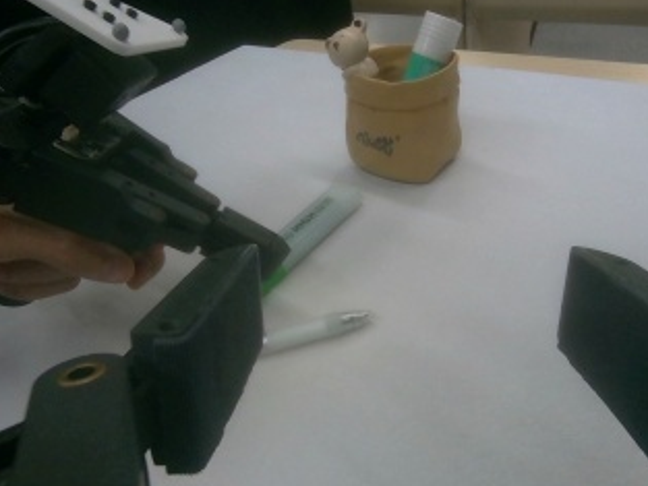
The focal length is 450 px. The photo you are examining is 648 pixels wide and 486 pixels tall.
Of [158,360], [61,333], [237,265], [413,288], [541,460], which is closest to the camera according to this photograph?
[158,360]

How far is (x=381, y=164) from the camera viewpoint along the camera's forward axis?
323 millimetres

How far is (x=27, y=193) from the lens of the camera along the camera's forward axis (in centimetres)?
19.1

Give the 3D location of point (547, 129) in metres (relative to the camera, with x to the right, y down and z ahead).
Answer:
(0.178, -0.091, 0.341)

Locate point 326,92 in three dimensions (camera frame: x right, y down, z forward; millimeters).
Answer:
(3, -163, 486)

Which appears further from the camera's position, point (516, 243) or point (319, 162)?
point (319, 162)

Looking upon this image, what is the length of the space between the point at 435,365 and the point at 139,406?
165 mm

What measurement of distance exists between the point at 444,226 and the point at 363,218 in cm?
5.6

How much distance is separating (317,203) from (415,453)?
0.175 m

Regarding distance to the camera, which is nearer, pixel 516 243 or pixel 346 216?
pixel 516 243

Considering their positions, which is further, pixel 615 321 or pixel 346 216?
pixel 346 216

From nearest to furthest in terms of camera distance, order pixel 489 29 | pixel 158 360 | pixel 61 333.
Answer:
1. pixel 158 360
2. pixel 61 333
3. pixel 489 29

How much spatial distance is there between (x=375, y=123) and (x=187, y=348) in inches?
10.29

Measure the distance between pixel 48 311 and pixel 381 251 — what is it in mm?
214

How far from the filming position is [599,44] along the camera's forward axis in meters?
2.000

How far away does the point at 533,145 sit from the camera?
32.9 cm

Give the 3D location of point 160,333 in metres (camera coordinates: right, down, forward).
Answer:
(-0.024, 0.013, 0.068)

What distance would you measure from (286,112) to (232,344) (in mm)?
411

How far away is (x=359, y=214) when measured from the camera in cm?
31.0

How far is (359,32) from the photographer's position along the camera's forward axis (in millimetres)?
286

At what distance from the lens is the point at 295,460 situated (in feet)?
0.624

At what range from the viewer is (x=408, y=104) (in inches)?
11.09

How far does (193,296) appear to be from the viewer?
7.9 centimetres
